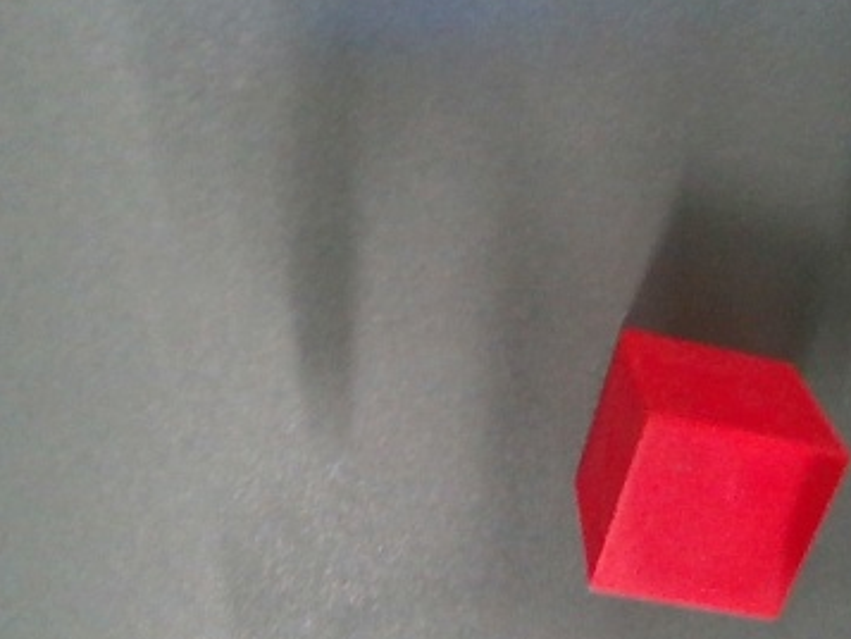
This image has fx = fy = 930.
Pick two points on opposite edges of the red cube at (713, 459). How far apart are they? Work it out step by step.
Actual span ≈ 4.6 cm
Edges: (682, 605), (737, 353)
Span in the image = √((737 - 682)² + (605 - 353)²) = 258 px
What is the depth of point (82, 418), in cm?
17.4
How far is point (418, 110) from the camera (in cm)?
14.9
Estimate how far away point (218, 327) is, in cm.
16.6
